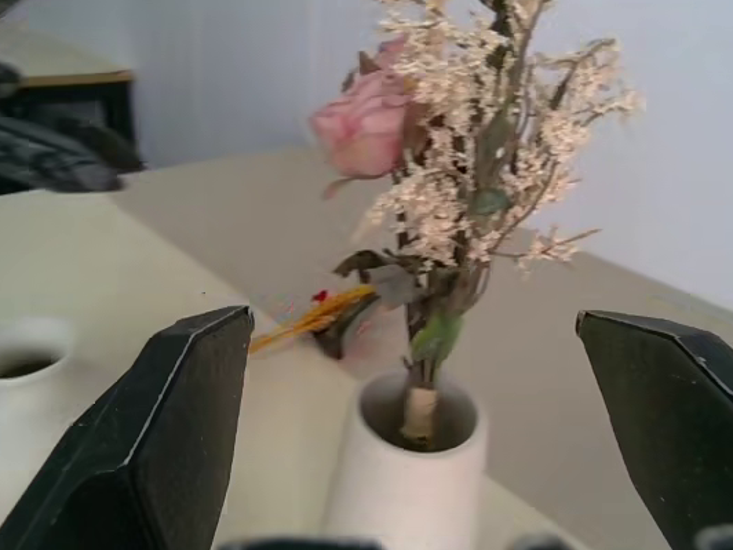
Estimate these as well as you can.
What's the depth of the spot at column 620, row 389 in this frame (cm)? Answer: 9.0 centimeters
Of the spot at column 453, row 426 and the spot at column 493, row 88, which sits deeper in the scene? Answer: The spot at column 453, row 426
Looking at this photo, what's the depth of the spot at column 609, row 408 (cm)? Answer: 9.4 centimeters
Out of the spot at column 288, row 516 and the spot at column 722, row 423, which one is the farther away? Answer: The spot at column 288, row 516
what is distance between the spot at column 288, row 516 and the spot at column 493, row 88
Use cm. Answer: 27.1 centimeters
